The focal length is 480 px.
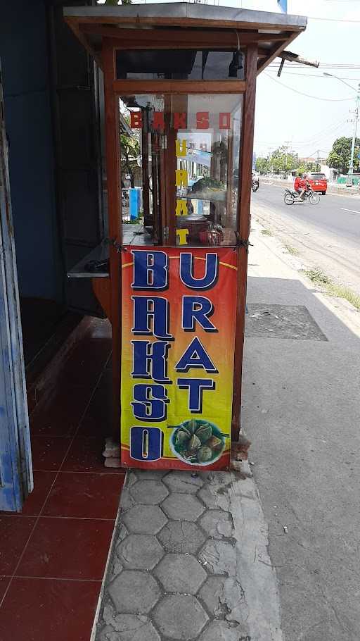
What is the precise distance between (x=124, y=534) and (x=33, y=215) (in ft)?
12.3

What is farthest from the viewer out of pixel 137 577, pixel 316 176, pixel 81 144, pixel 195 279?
pixel 316 176

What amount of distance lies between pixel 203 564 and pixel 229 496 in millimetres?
533

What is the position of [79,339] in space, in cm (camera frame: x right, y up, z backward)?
(-106, -19, -505)

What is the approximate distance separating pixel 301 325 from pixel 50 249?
10.1 ft

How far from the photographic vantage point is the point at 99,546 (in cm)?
230

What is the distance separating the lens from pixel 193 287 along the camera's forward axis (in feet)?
8.63

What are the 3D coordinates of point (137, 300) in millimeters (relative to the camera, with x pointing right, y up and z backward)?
(-234, 110, -2660)

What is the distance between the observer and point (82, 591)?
2.05 metres

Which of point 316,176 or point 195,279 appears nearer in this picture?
point 195,279

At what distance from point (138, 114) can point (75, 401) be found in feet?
7.05

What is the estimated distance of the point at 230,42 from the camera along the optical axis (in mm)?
2447

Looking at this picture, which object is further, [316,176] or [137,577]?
[316,176]

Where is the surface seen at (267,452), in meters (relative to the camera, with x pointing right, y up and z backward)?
(0.58, -0.87, -3.20)

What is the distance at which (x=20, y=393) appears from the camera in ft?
7.94

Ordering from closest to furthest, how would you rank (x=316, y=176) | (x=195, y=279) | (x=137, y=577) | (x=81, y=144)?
(x=137, y=577) → (x=195, y=279) → (x=81, y=144) → (x=316, y=176)

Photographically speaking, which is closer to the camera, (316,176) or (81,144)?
(81,144)

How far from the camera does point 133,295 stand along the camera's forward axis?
2.65 meters

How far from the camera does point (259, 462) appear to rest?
122 inches

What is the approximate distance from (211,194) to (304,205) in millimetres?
21636

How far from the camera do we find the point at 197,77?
2.54 m

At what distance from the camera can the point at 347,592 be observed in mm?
2129

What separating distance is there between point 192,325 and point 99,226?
8.03 ft
